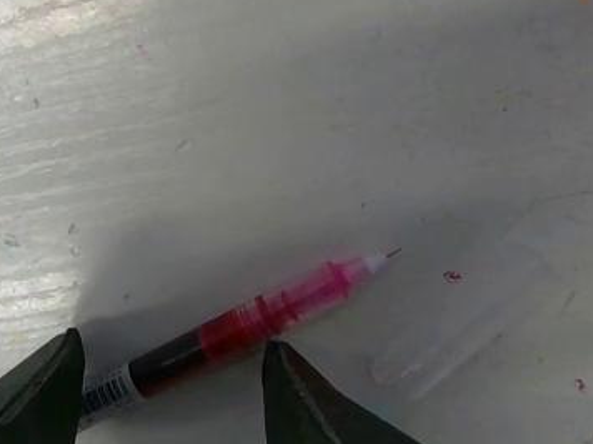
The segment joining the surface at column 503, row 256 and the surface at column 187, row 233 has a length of 0.070 metres.
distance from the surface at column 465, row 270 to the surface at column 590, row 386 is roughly 0.043 metres
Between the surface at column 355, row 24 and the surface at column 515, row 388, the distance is 0.092 metres.
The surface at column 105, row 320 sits 0.146 metres from the camera.
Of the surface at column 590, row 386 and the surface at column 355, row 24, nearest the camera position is the surface at column 355, row 24.
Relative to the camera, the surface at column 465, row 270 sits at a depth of 0.152 metres.
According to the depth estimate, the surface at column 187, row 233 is 0.144 metres from the camera.
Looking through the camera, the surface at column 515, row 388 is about 0.160 metres away.
